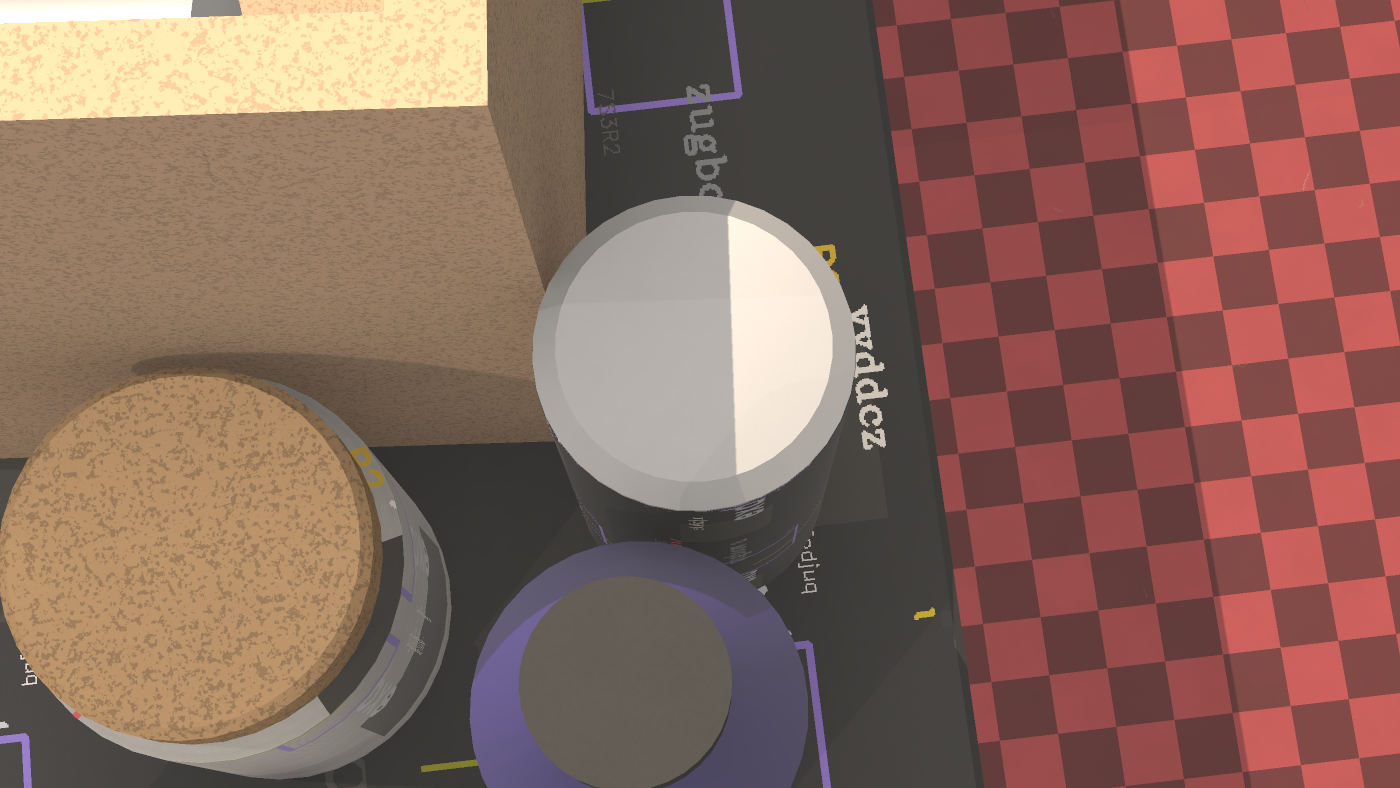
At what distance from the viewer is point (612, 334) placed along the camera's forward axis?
360 mm

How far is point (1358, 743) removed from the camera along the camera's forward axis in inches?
51.30

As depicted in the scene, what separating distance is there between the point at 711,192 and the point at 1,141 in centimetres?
23.8

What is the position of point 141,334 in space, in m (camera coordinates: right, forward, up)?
(-0.097, 0.387, 0.010)

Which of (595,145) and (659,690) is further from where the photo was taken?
(595,145)

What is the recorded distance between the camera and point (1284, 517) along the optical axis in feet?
4.37

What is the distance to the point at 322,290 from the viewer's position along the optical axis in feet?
1.19

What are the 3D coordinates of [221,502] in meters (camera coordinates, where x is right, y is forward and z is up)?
(-0.084, 0.390, -0.019)

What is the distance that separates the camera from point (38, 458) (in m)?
0.39

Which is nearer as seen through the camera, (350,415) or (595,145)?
(350,415)

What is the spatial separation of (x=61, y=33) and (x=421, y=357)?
0.14 meters

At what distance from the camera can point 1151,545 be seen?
1.33 metres

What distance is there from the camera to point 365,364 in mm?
414

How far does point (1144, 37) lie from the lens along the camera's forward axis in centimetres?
139.7

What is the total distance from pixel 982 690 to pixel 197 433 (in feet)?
3.18

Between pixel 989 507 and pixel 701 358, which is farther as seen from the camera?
pixel 989 507

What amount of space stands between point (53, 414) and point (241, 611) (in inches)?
3.46
